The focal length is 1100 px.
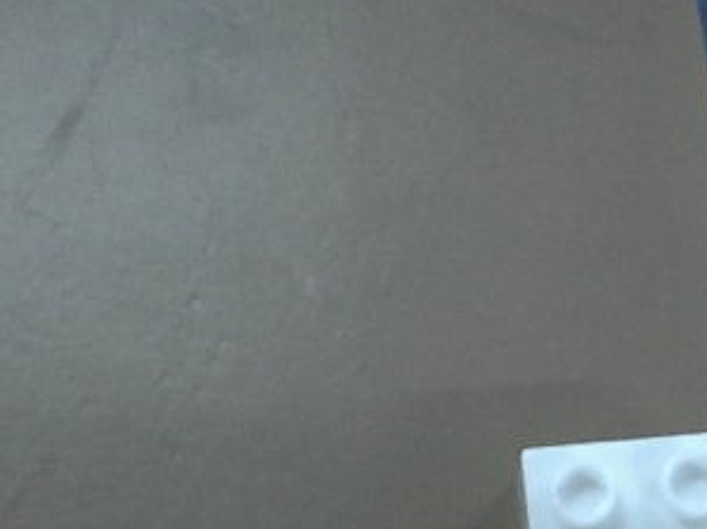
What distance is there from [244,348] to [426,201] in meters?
0.042

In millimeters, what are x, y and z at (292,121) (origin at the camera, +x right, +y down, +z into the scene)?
(-11, -26, 208)

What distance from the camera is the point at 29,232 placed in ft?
0.669

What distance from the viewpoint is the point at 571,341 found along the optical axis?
0.186 metres

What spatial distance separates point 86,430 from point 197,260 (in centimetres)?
3.5

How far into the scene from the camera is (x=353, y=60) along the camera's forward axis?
0.212m

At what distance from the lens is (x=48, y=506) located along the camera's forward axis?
0.184m

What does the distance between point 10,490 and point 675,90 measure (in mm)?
136

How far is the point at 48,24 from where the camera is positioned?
22.1 centimetres

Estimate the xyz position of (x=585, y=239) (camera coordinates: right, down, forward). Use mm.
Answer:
(41, -4, 193)

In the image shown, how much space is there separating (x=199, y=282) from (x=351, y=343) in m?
0.029

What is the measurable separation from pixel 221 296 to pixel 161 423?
2.4 cm

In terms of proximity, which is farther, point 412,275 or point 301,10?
point 301,10

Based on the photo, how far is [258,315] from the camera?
19.3 centimetres

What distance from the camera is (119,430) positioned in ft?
0.615

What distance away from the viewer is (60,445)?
0.615 feet

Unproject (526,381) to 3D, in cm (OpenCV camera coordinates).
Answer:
(2.9, 2.0, 18.4)

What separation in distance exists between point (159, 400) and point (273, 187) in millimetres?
43

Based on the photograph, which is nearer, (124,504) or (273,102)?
(124,504)

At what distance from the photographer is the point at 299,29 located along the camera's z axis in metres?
0.216

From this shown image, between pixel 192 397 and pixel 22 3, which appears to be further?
pixel 22 3
